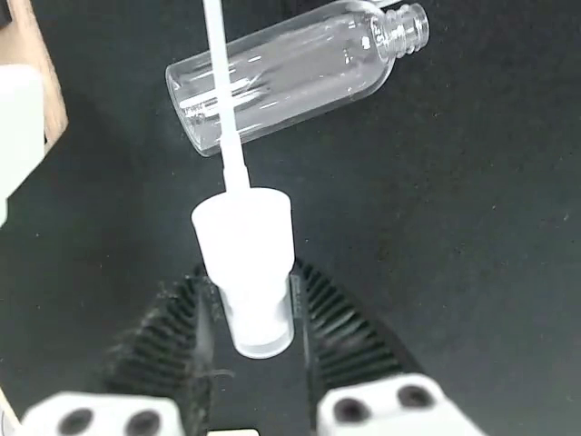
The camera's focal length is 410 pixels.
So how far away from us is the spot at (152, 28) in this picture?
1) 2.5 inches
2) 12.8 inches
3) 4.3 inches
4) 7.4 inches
4
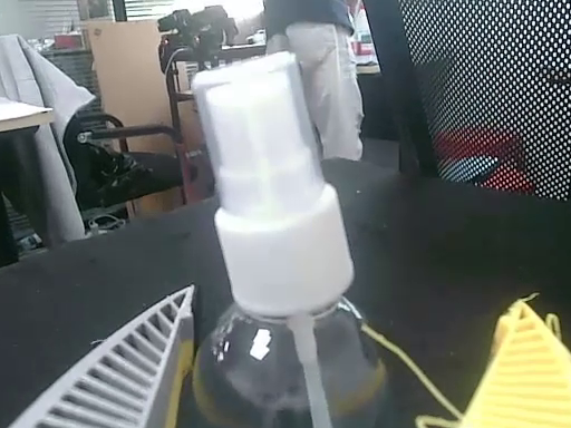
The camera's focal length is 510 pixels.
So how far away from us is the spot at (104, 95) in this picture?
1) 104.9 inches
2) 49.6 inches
1
